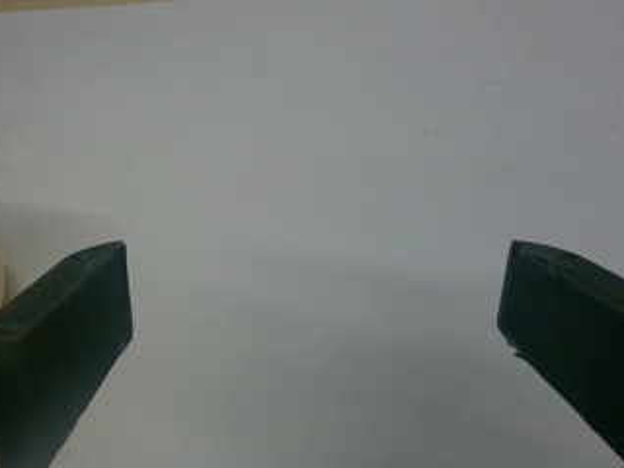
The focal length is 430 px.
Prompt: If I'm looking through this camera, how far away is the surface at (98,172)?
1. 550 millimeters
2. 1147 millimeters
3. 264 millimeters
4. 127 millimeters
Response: 3. 264 millimeters

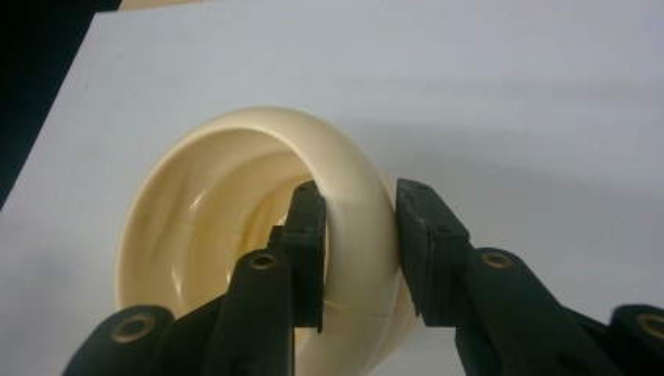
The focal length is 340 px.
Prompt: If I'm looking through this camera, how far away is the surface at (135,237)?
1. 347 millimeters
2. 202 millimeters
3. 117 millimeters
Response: 3. 117 millimeters

